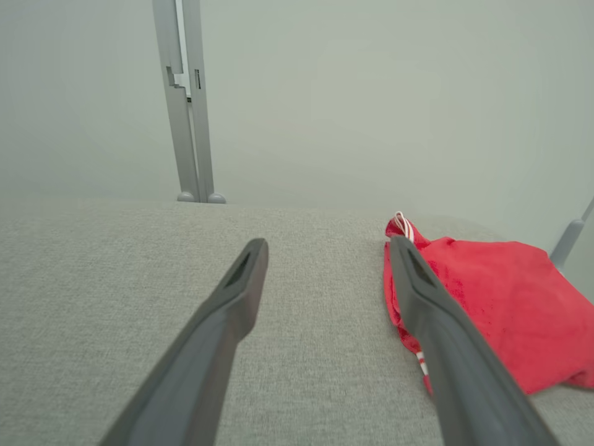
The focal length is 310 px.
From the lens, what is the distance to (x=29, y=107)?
0.640 m

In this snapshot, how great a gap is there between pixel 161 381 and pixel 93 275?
260mm

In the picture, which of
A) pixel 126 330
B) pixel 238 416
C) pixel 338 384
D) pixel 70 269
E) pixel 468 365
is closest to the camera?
pixel 468 365

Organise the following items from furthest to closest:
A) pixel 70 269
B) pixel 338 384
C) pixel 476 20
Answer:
1. pixel 476 20
2. pixel 70 269
3. pixel 338 384

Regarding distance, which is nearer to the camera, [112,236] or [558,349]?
[558,349]

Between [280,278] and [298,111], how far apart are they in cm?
44.8

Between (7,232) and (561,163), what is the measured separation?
1.007 meters

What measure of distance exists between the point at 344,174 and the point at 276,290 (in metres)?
0.481

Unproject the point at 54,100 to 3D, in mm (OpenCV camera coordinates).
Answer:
(-492, -249, 633)

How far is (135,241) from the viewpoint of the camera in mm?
325

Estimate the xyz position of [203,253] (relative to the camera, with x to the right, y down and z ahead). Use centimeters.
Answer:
(-9.4, 3.0, 31.5)

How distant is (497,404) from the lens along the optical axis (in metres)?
0.053

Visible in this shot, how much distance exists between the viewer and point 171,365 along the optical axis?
0.217 ft

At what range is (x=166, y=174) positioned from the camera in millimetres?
716

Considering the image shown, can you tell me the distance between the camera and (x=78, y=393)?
0.623 ft

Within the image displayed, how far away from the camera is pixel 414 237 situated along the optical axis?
0.302 meters

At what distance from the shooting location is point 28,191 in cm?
74.0

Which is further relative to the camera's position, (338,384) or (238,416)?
(338,384)

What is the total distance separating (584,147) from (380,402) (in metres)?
0.822

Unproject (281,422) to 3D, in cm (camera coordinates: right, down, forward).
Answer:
(-0.9, 12.0, 18.5)

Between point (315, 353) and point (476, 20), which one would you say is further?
point (476, 20)

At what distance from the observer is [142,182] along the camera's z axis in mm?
725

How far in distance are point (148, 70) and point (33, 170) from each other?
0.374 metres
